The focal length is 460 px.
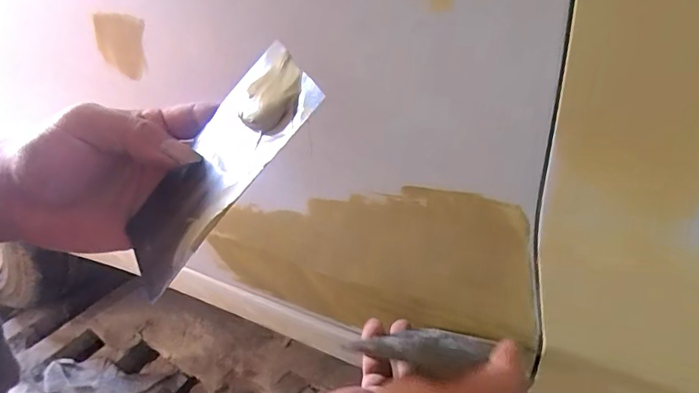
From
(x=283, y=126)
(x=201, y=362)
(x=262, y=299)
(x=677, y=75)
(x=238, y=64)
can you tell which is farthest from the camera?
(x=201, y=362)

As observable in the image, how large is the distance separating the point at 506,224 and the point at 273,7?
0.751 feet

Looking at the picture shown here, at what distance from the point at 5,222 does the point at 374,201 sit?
0.743 ft

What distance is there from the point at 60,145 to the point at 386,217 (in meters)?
0.207

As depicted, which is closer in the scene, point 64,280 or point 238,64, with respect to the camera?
point 238,64

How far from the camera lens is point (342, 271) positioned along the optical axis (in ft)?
1.236

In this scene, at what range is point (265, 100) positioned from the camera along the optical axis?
231mm

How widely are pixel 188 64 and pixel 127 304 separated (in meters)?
0.742

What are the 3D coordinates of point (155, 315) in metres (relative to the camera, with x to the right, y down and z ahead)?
(-0.403, 0.248, 0.955)

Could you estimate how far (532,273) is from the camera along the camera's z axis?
11.47 inches

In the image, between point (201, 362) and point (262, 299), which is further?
point (201, 362)

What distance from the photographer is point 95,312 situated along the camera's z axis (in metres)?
0.981

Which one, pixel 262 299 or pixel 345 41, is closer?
pixel 345 41

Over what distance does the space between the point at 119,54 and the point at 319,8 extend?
198mm

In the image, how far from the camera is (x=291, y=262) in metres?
0.406

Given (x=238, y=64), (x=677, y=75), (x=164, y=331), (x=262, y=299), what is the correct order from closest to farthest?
(x=677, y=75) < (x=238, y=64) < (x=262, y=299) < (x=164, y=331)

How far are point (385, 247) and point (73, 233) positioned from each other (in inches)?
8.04

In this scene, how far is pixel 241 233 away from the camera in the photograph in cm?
42.5

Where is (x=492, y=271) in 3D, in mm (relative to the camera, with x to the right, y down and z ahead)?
(96, 51, 310)

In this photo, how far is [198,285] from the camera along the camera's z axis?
59.3 cm

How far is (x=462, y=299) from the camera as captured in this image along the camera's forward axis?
1.073ft

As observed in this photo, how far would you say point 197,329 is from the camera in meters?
0.892

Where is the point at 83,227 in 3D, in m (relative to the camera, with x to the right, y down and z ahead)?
(-0.149, 0.017, 0.257)
